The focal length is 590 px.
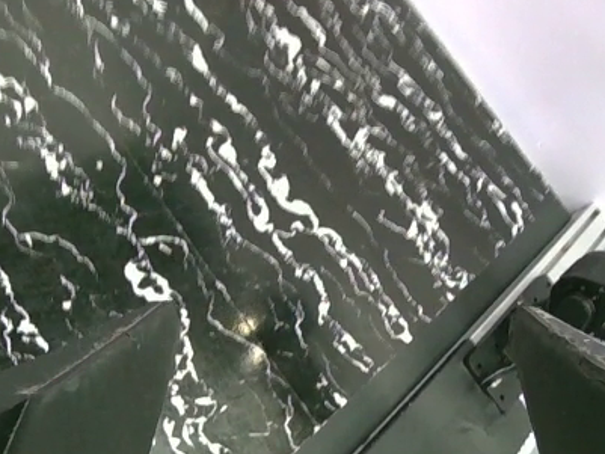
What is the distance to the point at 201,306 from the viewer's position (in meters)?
0.496

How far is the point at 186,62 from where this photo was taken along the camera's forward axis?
602 mm

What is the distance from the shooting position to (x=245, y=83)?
62.8 cm

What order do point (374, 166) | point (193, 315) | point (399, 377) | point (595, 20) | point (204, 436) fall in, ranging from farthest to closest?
point (595, 20) > point (374, 166) > point (399, 377) > point (193, 315) > point (204, 436)

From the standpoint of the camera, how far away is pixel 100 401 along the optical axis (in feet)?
0.354

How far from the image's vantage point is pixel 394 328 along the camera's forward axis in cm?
58.0

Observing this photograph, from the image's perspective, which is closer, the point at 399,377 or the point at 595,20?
the point at 399,377

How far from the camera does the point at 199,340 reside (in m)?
0.483

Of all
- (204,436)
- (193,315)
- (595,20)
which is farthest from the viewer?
(595,20)

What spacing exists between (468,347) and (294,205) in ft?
0.782

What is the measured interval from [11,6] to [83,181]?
0.177 metres

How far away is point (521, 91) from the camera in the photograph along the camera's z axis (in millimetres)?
854

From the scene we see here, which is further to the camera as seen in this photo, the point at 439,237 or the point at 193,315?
the point at 439,237

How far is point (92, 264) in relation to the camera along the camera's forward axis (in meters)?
0.469

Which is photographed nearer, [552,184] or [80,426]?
[80,426]

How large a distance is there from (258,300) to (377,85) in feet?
1.137

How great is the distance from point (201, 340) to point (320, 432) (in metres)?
0.128

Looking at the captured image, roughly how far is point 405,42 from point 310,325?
0.452 meters

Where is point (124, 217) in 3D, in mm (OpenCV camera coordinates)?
(-146, -7, 499)

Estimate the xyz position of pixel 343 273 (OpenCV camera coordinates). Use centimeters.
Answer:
(4.1, 4.6, 58.0)

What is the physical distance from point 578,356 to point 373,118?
0.617 meters

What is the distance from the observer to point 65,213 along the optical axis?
47.8 cm

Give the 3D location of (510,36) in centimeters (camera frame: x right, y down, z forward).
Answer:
(30.1, -27.5, 83.1)
